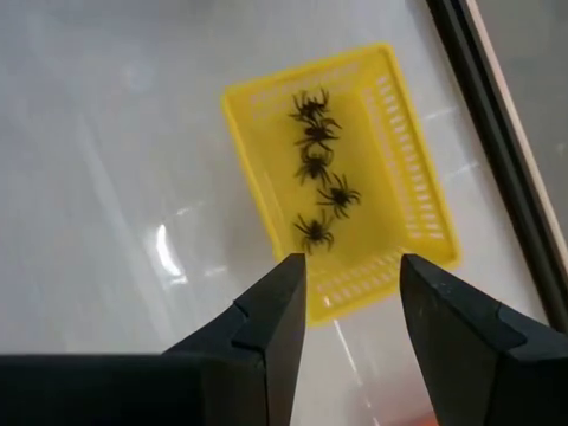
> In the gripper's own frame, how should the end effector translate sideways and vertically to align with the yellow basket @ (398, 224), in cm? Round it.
right 4 cm, down 6 cm
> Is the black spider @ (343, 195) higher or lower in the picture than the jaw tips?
higher
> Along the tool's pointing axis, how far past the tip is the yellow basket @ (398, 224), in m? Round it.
approximately 0.18 m
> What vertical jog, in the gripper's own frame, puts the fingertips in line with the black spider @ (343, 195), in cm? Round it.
down 4 cm
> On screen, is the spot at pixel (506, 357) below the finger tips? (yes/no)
yes
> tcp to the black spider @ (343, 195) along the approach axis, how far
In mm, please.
approximately 180 mm
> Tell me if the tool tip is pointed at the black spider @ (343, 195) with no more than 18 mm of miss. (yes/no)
no
